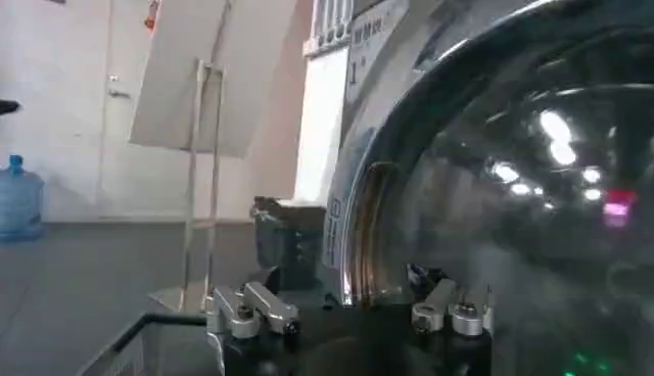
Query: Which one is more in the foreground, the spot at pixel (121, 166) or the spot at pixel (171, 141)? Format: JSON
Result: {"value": "spot at pixel (171, 141)"}
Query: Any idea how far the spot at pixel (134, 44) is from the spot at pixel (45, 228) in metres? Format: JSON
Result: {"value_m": 1.60}
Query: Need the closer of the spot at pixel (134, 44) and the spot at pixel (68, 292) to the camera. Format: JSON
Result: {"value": "spot at pixel (68, 292)"}
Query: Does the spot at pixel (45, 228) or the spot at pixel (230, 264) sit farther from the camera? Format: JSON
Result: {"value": "spot at pixel (45, 228)"}
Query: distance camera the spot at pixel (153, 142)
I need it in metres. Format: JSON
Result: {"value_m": 1.37}
